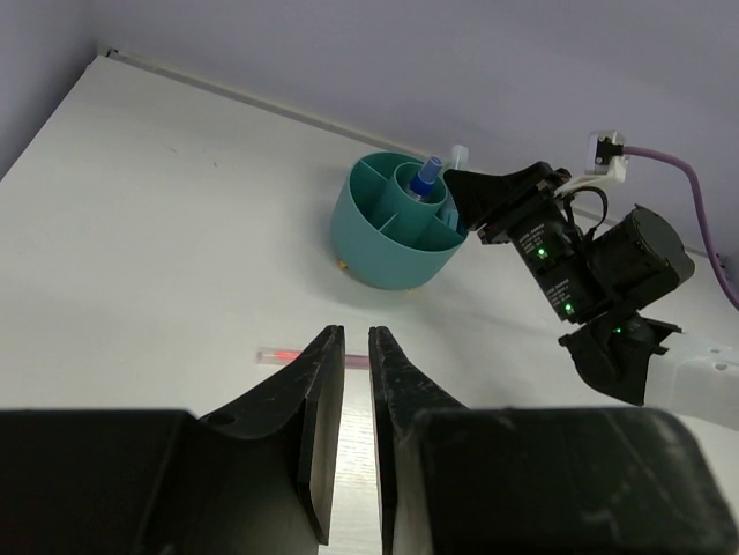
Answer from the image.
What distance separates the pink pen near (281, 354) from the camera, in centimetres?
44.4

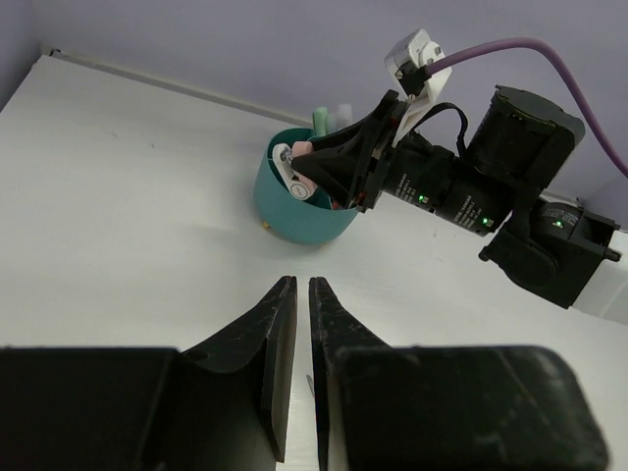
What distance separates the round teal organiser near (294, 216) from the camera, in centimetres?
47.6

